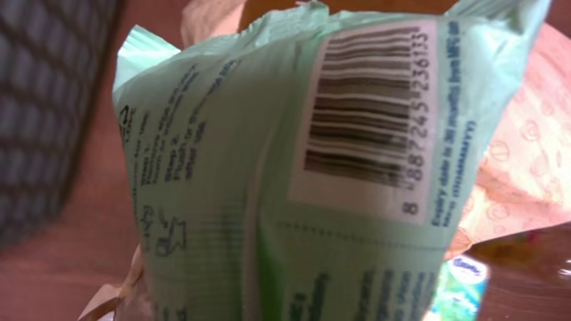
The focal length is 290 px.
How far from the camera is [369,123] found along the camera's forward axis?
0.061 metres

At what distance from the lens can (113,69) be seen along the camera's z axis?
35.2 cm

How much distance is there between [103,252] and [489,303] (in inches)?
19.77

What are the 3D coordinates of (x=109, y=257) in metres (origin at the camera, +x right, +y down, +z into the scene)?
(-0.208, 0.113, 0.337)

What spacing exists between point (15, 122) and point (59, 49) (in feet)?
0.234

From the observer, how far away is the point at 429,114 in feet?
0.199

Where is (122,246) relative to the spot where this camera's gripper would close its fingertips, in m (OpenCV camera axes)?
(-0.192, 0.067, 0.245)

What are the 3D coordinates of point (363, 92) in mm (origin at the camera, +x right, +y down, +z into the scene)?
(17, -15, 63)

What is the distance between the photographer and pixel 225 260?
0.209 ft

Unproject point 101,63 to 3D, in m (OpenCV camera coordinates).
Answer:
(-0.203, -0.107, 0.315)

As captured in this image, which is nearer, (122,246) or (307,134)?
(307,134)

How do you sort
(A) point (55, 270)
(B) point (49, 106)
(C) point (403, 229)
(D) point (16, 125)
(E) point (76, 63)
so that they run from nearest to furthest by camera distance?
(C) point (403, 229)
(D) point (16, 125)
(B) point (49, 106)
(E) point (76, 63)
(A) point (55, 270)

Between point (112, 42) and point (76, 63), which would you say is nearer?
point (76, 63)

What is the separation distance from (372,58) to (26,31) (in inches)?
9.91

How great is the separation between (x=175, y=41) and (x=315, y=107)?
362mm

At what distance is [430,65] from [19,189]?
0.304 metres

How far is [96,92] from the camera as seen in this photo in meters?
0.337

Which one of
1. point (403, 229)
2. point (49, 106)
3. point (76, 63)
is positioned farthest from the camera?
point (76, 63)

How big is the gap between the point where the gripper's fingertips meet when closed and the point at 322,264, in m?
0.039

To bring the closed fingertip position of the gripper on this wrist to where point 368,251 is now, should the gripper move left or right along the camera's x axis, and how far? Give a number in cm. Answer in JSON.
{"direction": "right", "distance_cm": 1.7}

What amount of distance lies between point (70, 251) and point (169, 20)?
30.3 centimetres

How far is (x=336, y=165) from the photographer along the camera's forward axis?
0.200 feet

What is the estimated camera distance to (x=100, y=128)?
346 millimetres

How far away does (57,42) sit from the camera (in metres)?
0.235

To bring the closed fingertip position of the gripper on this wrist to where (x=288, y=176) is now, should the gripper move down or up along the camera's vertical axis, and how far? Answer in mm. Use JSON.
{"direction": "up", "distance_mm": 30}

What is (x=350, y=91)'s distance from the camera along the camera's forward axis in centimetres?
6.3

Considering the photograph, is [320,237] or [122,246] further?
[122,246]
